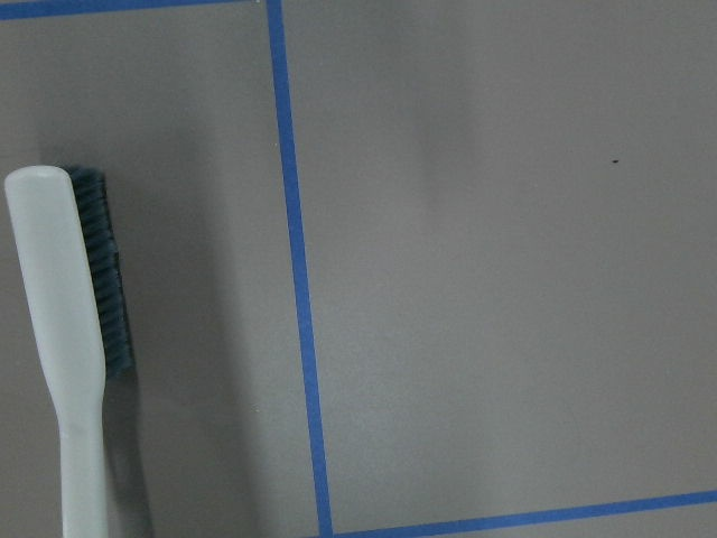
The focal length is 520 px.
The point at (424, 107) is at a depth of 36 centimeters.
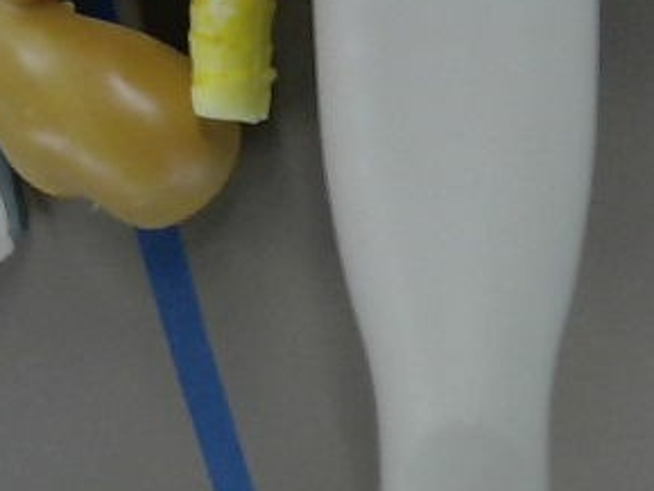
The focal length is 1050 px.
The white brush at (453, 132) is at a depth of 12 centimeters.
